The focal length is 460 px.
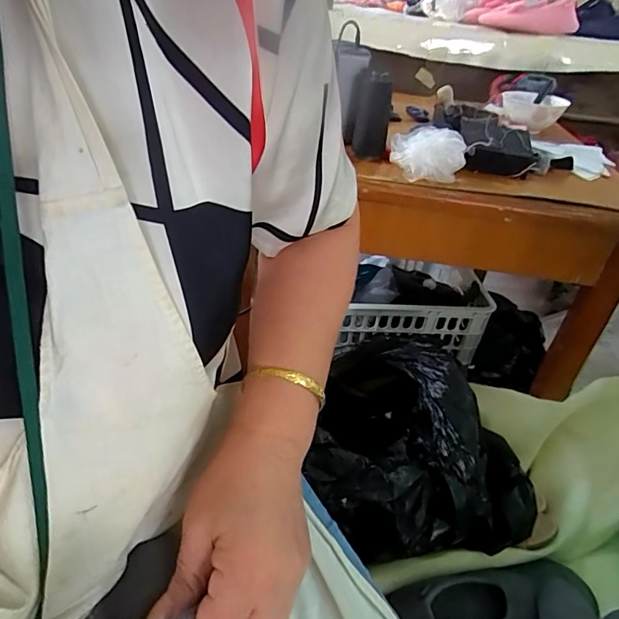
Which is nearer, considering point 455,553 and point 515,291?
point 455,553

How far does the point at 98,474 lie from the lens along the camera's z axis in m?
0.21

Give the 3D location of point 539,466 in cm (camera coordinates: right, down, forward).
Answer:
(46.5, 31.9, 92.5)

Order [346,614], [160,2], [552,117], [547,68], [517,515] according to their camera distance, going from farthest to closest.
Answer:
[547,68] > [552,117] > [517,515] > [346,614] > [160,2]

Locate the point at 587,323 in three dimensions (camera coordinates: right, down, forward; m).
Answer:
(0.437, 0.022, 0.717)

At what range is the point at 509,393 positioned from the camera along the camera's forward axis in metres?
0.81

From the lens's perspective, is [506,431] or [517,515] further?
[506,431]

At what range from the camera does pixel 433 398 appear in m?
0.67

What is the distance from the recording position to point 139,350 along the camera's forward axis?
0.20 metres

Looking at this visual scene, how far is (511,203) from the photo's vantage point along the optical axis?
2.001 ft

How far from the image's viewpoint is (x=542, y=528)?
2.410 ft

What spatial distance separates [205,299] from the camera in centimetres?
21.4

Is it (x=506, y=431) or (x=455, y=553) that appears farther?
(x=506, y=431)

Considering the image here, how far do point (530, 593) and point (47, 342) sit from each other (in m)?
0.75

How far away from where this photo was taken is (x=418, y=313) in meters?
0.94

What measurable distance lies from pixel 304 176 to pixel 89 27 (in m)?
0.17

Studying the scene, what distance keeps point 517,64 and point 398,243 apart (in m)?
0.75

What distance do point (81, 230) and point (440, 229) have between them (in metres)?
0.56

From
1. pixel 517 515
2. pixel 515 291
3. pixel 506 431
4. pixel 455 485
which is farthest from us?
pixel 515 291

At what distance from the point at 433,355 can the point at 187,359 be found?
1.827 ft

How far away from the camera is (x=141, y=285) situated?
0.603 feet

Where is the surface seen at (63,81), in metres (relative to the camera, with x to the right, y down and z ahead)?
(-0.077, -0.071, 0.142)

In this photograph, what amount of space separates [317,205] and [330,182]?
1.8 cm
